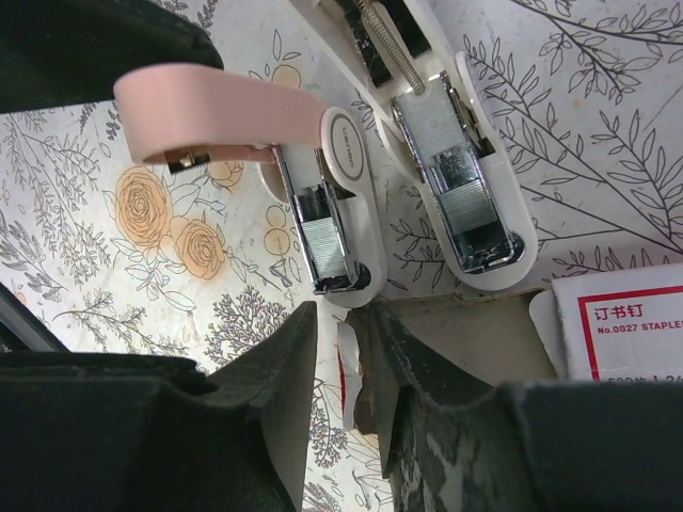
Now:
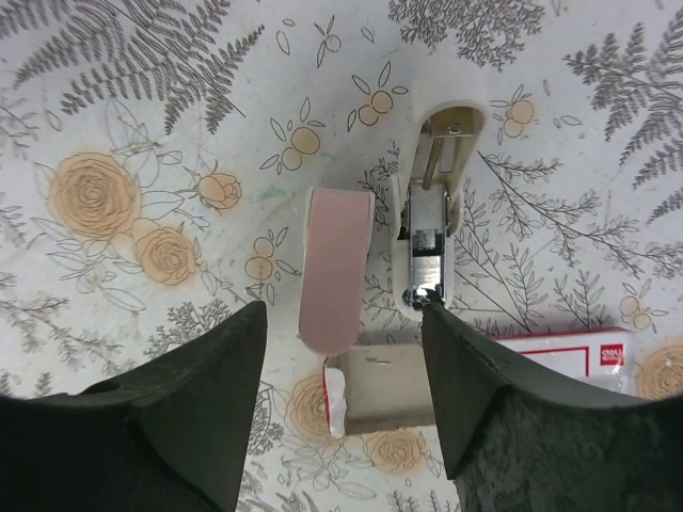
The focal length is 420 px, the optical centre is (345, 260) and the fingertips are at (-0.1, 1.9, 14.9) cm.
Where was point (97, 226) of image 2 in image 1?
[148, 234]
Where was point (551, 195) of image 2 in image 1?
[658, 3]
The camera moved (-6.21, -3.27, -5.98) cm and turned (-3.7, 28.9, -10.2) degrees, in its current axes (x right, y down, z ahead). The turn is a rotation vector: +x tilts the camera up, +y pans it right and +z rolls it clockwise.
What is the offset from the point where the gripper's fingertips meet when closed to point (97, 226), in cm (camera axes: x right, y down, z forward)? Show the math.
In image 1: (148, 234)
Lens distortion: small
With the camera's turn undone = (148, 234) rotated by (3.7, -28.9, 10.2) degrees = (-220, 105)
Disparity in x = -220 − 97 = -317 px
Pixels from centre = -220 − 345 = -565 px
Depth = (focal length × move right − pixels from centre × move ahead) ÷ disparity = (420 × (-6.21) − (-565) × (-5.98)) ÷ (-317) = (-2608.2 − 3378.7) ÷ (-317) = -5986.9 ÷ (-317) = 18.9 cm
Right of the camera ≈ -11.3 cm
Down from the camera ≈ -1.6 cm
Offset = (right, down, depth) − fingertips = (-11.3, -1.6, 18.9) − (-0.1, 1.9, 14.9) = (-11.2, -3.5, 4.0) cm
Is that point where the fingertips would close? no
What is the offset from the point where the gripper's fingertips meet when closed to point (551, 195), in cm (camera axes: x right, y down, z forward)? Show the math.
In image 1: (658, 3)
Lens distortion: small
With the camera's turn undone = (658, 3) rotated by (3.7, -28.9, 10.2) degrees = (441, 57)
Disparity in y = 57 − 195 = -138 px
Pixels from centre = 57 − 260 = -203 px
Depth = (focal length × move down − pixels from centre × move ahead) ÷ disparity = (420 × (-3.27) − (-203) × (-5.98)) ÷ (-138) = (-1373.4 − 1213.94) ÷ (-138) = -2587.34 ÷ (-138) = 18.7 cm
Right of the camera = (x − centre x) × depth ÷ focal length = (551 − 345) × 18.7 ÷ 420 = 9.2 cm
Down from the camera = (y − centre y) × depth ÷ focal length = (195 − 260) × 18.7 ÷ 420 = -2.9 cm
Offset = (right, down, depth) − fingertips = (9.2, -2.9, 18.7) − (-0.1, 1.9, 14.9) = (9.3, -4.8, 3.8) cm
Is that point where the fingertips would close? no
